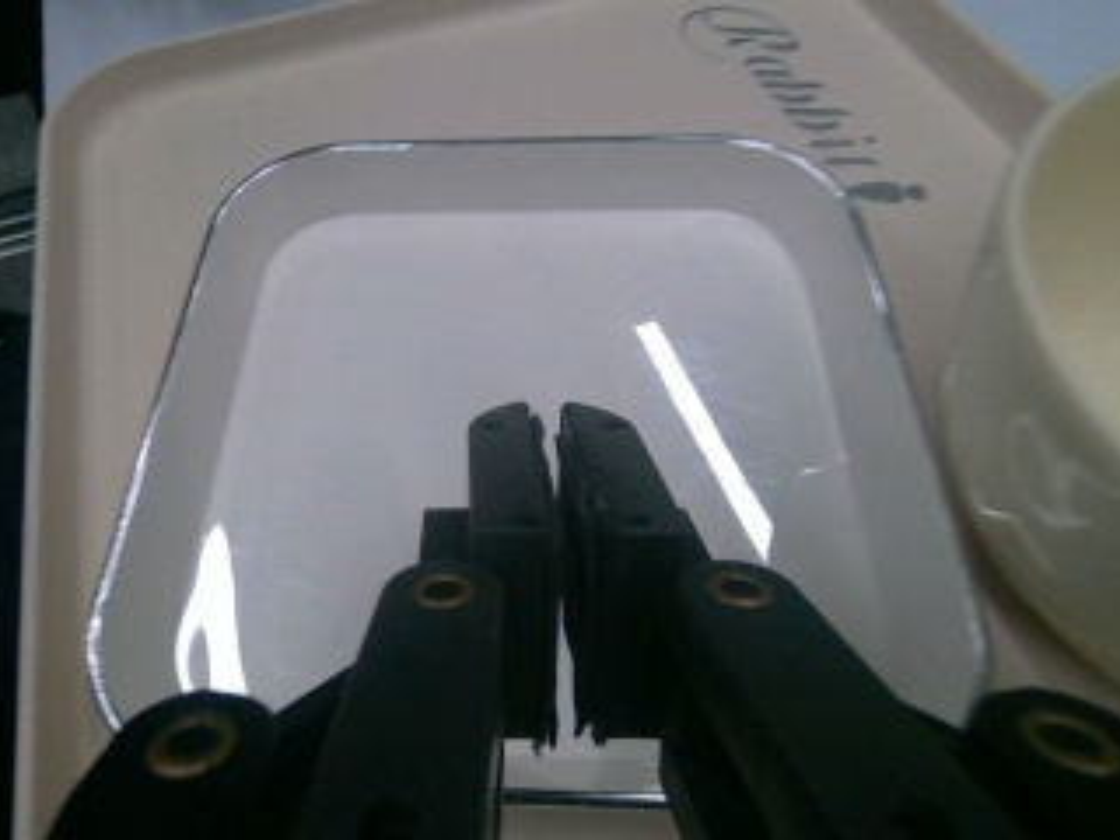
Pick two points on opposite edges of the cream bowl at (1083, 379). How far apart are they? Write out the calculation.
Physical size ≈ 9.1 cm
Opposite edges: (1083, 92), (1083, 652)
Size in the image = 652 − 92 = 560 px
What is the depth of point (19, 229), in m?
1.224
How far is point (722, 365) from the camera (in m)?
0.177
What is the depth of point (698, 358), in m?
0.178
